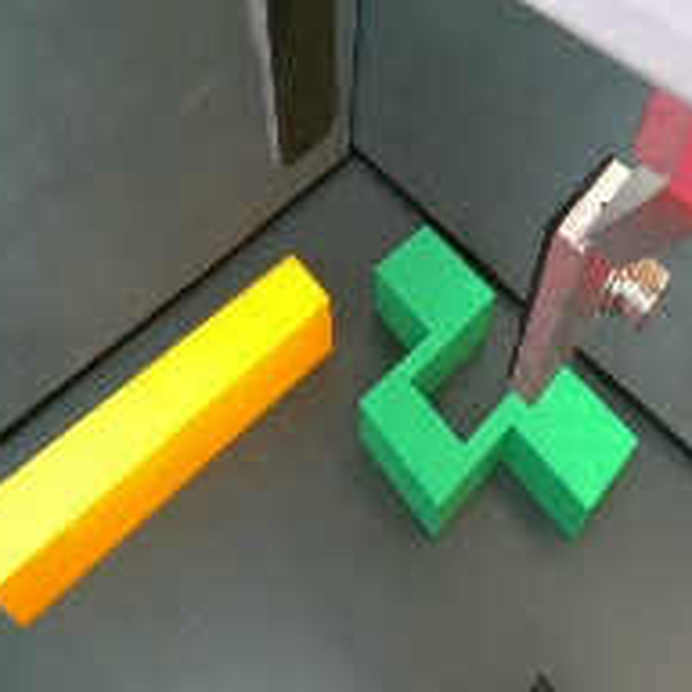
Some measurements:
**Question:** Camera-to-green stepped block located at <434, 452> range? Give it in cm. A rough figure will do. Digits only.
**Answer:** 29

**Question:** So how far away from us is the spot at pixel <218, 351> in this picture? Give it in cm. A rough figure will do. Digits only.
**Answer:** 31

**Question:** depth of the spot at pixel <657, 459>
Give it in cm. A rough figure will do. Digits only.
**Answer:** 32

